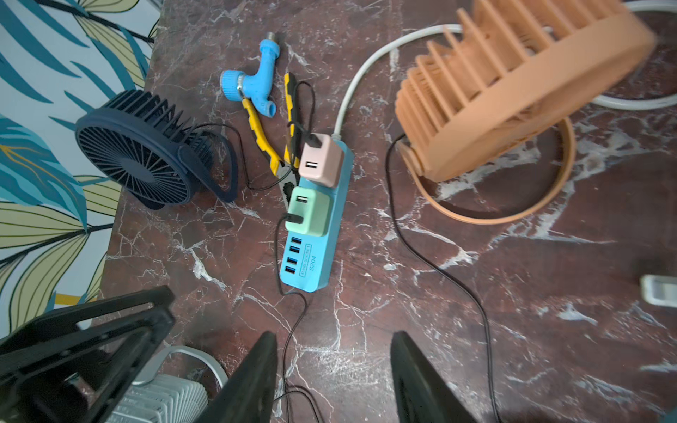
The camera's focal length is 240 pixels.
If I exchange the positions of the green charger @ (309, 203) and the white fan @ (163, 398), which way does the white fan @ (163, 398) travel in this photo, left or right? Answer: right
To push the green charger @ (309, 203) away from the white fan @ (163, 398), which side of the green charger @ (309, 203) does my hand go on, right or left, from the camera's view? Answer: left
